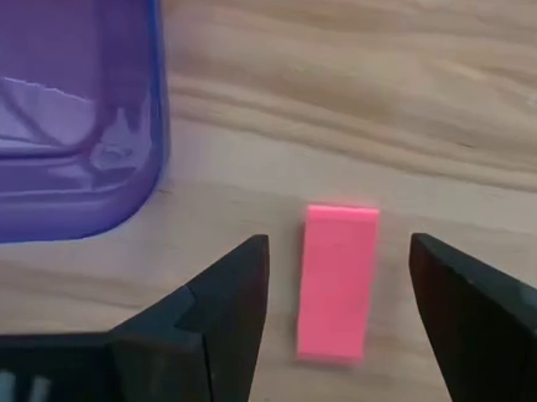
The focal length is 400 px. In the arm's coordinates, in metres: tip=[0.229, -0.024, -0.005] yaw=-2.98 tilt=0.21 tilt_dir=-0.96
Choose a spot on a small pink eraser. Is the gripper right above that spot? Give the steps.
Small pink eraser: pixel (338, 283)
Spot straight below the gripper: (345, 243)
Error right in the image ≈ -0.001 m
Error up in the image ≈ -0.012 m
Image right, in the arm's axes = (cos(yaw), sin(yaw)) = (cos(-2.98), sin(-2.98)) = (-0.987, -0.161)
Image up, in the arm's axes = (-sin(yaw), cos(yaw)) = (0.161, -0.987)
Move = error right × image right + error up × image up = -0.001 × (-0.987, -0.161) + (-0.012) × (0.161, -0.987) = (-0.001, 0.012) m
New position = tip + move = (0.229, -0.024) + (-0.001, 0.012) = (0.228, -0.012) m
Length of the move = √((-0.001)² + 0.012²) = 0.012 m
Lined up (within 0.02 m)? 0.012 < 0.02, so yes
